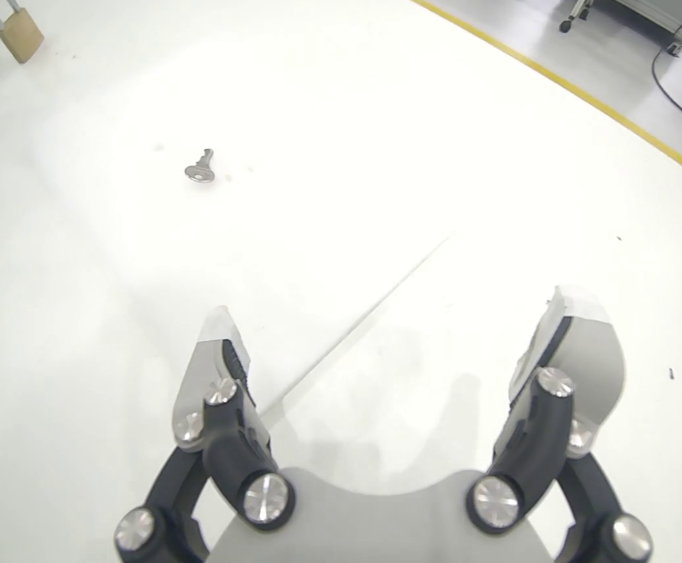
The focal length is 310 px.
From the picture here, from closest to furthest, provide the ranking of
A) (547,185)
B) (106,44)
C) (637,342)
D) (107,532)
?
(107,532)
(637,342)
(547,185)
(106,44)

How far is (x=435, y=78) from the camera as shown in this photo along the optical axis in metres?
0.303

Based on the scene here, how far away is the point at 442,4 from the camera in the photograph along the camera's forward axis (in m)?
1.851

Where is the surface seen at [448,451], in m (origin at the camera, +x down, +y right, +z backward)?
(0.094, 0.060, -0.164)

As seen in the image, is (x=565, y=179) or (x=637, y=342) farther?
(x=565, y=179)

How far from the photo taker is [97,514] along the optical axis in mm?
155

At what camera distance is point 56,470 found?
16.3cm

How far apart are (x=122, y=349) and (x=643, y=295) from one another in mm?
356

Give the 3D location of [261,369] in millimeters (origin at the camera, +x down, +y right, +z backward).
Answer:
(50, -45, -183)

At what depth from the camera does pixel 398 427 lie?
6.68 inches

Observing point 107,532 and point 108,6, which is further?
point 108,6

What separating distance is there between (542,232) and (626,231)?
8.0 centimetres

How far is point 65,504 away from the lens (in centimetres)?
15.6

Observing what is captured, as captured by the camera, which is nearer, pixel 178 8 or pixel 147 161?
pixel 147 161

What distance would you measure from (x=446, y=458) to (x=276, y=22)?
43.4cm

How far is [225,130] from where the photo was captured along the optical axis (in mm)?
261

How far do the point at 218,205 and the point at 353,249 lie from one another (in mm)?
102

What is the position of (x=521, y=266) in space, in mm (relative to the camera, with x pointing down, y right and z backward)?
(-11, 132, -212)

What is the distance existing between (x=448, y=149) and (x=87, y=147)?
29.5cm

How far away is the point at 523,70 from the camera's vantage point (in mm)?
319

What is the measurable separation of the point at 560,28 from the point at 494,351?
105.03 inches

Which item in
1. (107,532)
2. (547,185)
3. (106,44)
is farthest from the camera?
(106,44)

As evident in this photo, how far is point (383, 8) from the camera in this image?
36.0cm
